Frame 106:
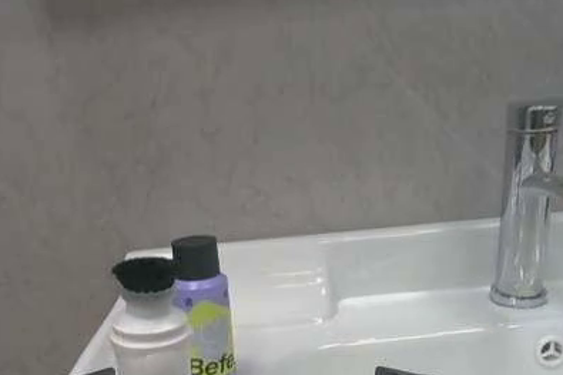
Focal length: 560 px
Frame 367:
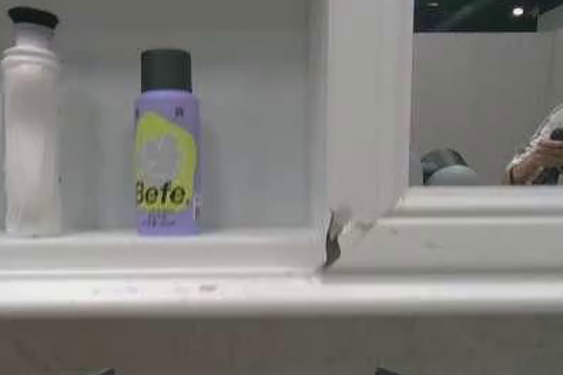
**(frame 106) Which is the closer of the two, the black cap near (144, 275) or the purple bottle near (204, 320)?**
The black cap.

